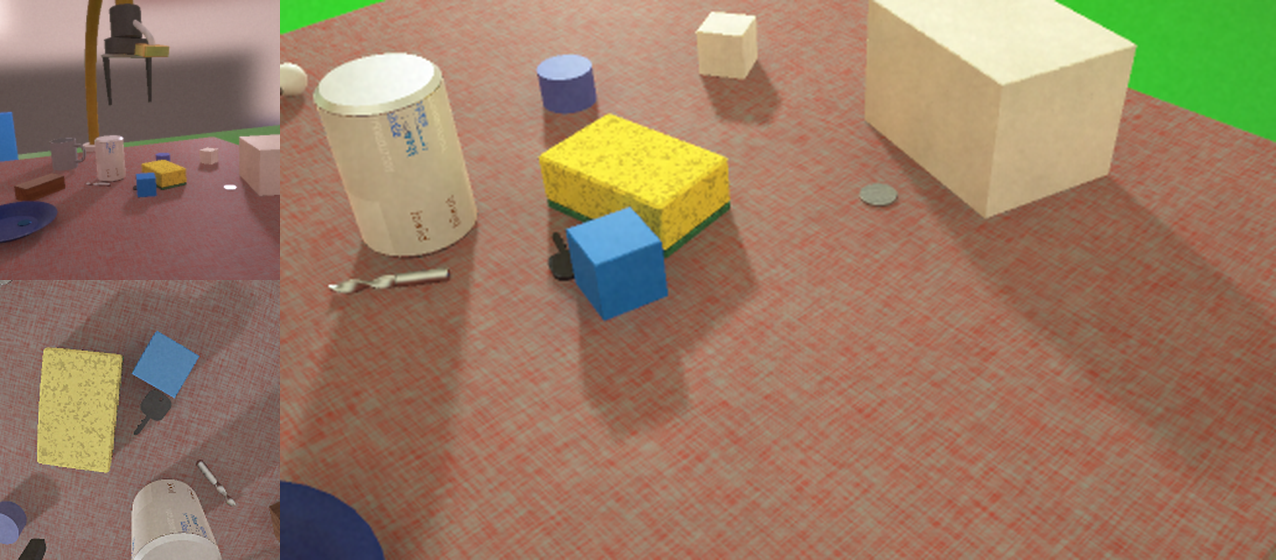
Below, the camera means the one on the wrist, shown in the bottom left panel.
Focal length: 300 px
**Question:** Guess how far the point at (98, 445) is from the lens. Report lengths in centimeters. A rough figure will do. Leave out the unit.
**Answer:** 27

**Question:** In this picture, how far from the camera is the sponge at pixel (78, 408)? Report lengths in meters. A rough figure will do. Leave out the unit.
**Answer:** 0.26

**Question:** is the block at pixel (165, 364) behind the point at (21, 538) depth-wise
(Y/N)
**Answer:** N

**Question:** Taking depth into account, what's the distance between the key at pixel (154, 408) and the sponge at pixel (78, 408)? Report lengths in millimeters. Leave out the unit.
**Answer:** 78

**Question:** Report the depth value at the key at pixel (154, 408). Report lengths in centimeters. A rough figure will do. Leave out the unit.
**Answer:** 30

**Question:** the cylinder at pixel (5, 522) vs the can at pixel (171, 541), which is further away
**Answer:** cylinder

